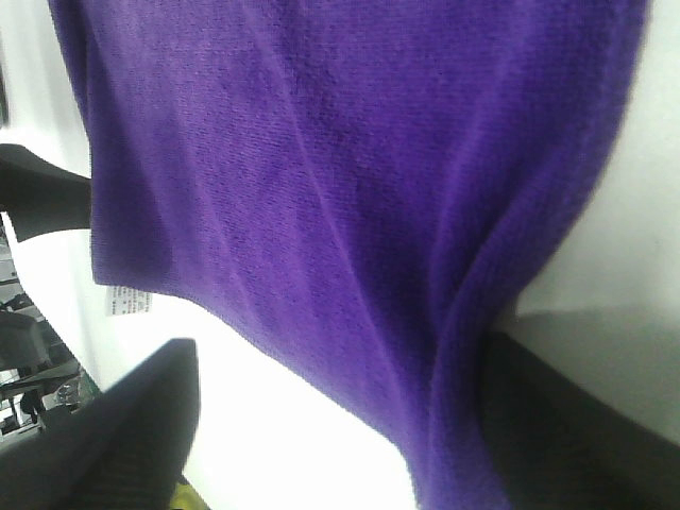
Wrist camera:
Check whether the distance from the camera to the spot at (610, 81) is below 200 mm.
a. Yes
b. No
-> a.
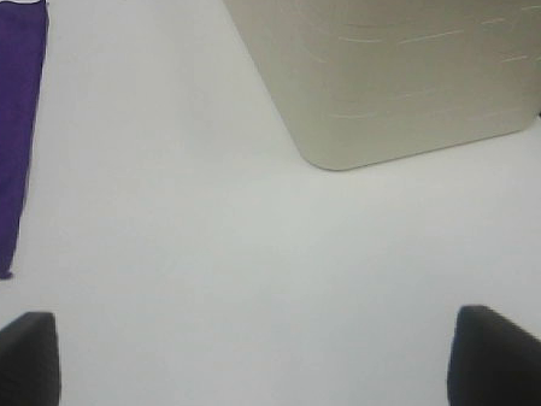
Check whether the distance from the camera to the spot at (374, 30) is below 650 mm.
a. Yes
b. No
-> a.
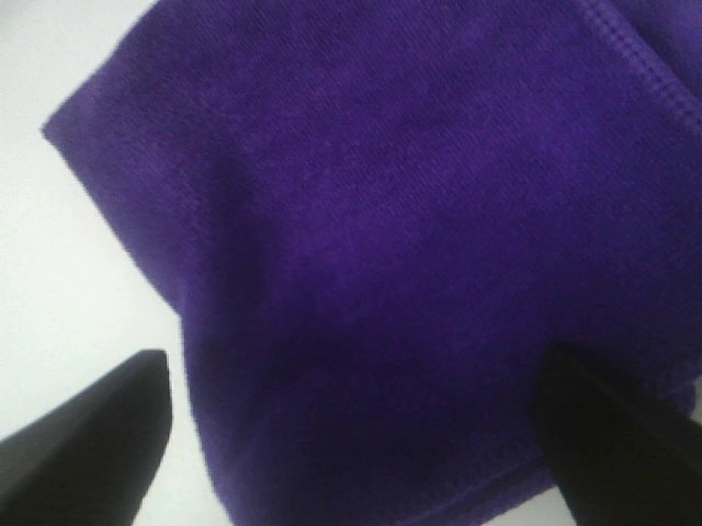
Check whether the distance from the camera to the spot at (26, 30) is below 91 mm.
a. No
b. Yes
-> a.
